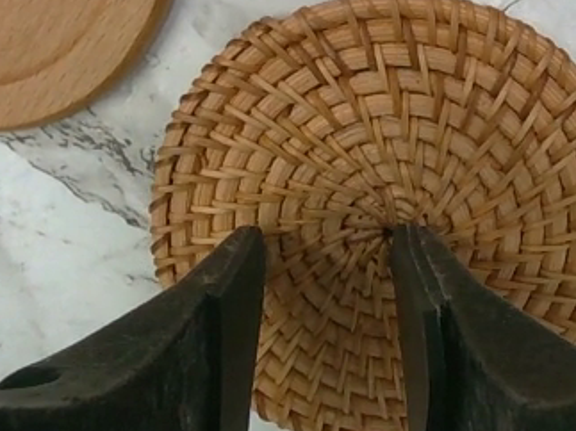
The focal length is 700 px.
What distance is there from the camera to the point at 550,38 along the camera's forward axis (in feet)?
0.452

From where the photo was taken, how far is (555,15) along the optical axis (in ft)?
0.447

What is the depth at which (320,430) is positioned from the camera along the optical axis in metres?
0.166

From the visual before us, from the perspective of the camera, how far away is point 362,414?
16.4 centimetres

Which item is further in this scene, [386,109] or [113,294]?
[113,294]

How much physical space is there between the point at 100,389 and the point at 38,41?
0.330 feet

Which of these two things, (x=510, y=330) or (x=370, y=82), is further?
(x=370, y=82)

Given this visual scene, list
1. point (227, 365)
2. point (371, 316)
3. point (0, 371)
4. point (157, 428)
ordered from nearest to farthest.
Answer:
point (157, 428)
point (227, 365)
point (371, 316)
point (0, 371)

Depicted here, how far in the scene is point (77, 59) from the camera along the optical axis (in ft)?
0.484

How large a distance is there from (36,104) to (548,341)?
0.115m

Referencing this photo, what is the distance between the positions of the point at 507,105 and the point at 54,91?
94 mm

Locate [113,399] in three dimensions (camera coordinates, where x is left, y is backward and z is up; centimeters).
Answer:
(1.5, -6.4, -1.6)

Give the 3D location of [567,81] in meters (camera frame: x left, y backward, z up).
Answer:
(-0.056, -0.135, 0.027)

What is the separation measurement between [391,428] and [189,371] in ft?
0.306

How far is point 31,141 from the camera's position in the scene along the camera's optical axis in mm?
164

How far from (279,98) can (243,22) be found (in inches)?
0.79

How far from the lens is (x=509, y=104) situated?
136 mm

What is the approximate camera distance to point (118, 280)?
0.564 feet

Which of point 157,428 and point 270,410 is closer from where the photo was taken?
point 157,428

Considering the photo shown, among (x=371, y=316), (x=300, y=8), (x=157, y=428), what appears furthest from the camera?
(x=371, y=316)

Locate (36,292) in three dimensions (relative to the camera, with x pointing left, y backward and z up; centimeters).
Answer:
(5.9, -17.6, -1.8)

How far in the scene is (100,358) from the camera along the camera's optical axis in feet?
0.275
